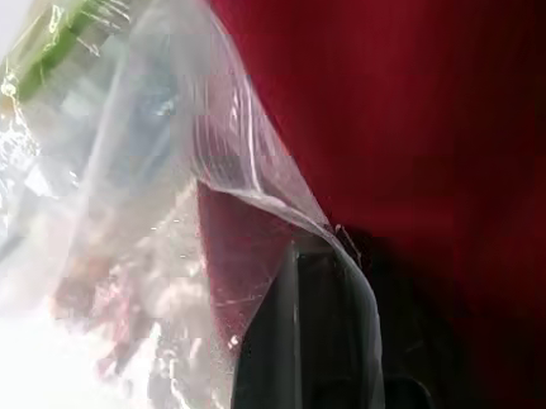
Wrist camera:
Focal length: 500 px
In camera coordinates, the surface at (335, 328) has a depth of 2.8 inches.
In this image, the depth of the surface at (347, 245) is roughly 3.4 inches.
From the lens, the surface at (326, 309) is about 2.9 inches away.
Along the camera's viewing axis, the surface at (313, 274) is 3.1 inches out.
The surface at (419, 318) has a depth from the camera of 2.8 inches.
